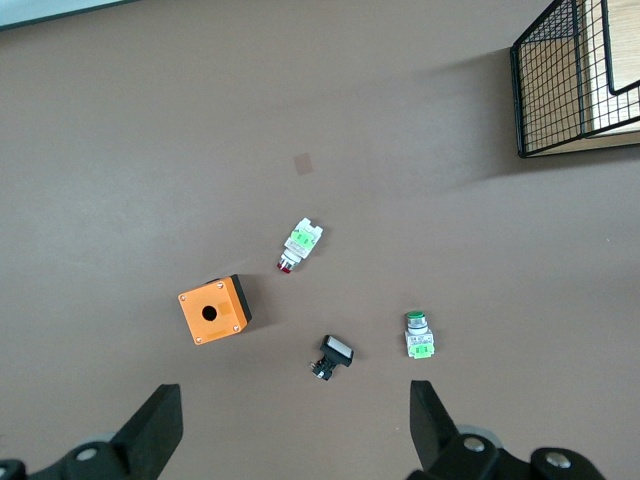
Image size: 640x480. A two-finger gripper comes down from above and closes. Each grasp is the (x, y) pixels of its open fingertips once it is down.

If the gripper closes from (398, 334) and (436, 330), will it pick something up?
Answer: Yes

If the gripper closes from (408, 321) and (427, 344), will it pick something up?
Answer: No

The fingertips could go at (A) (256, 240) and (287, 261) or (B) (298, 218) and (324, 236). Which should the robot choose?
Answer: B

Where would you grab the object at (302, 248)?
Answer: [[283, 235], [315, 256]]

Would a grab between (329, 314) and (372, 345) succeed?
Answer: No

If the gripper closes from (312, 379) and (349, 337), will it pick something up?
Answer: Yes

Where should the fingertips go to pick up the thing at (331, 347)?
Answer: [[316, 332], [348, 370]]

